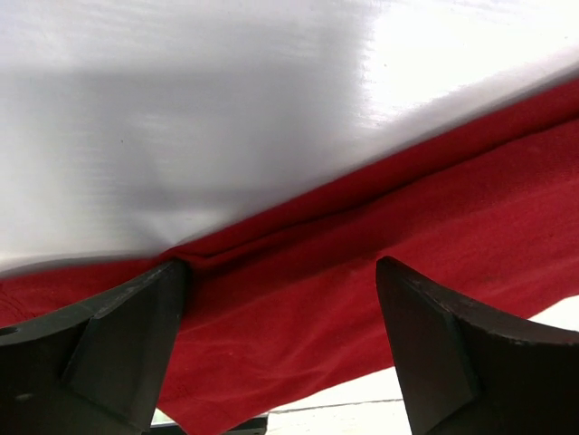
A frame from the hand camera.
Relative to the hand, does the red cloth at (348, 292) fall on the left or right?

Right, that's it.

